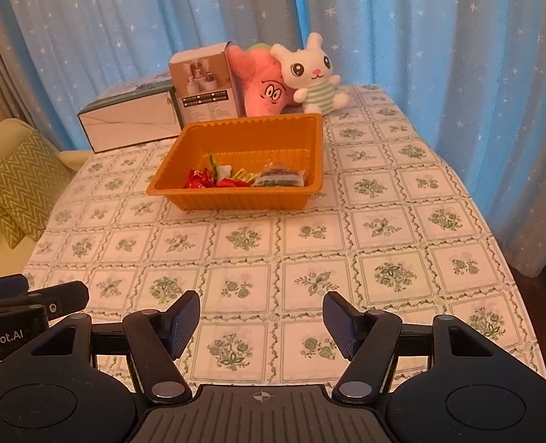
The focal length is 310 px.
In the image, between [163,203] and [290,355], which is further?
[163,203]

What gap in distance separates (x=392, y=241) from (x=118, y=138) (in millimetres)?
690

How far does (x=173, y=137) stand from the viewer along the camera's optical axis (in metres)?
0.74

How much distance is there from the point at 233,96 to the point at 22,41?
1.23 m

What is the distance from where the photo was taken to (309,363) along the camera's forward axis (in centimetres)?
32.0

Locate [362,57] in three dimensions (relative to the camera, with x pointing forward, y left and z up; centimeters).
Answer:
(78.2, -25.3, 45.5)

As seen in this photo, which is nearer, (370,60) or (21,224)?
(370,60)

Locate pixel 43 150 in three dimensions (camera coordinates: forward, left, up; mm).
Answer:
(1165, 1051, 328)

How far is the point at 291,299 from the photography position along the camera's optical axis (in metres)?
0.38

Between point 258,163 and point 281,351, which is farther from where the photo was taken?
point 258,163

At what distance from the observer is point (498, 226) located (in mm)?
1118

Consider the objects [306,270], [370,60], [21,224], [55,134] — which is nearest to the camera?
[306,270]

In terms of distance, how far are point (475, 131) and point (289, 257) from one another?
2.592 ft

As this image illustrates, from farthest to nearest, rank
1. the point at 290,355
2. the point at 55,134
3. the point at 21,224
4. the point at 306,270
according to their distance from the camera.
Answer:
the point at 55,134 → the point at 21,224 → the point at 306,270 → the point at 290,355

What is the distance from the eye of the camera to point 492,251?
37.3cm

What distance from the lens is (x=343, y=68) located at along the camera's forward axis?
81.1 centimetres

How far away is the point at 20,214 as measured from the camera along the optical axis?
3.412 ft

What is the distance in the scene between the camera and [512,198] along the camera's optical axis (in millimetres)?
1003

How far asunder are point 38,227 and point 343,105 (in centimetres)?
126.4

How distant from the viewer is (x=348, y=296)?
0.37 m

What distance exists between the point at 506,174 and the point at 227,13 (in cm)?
111.7

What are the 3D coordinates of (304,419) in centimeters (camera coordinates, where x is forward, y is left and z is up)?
(4.9, -0.6, -3.6)

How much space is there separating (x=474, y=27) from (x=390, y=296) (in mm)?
780
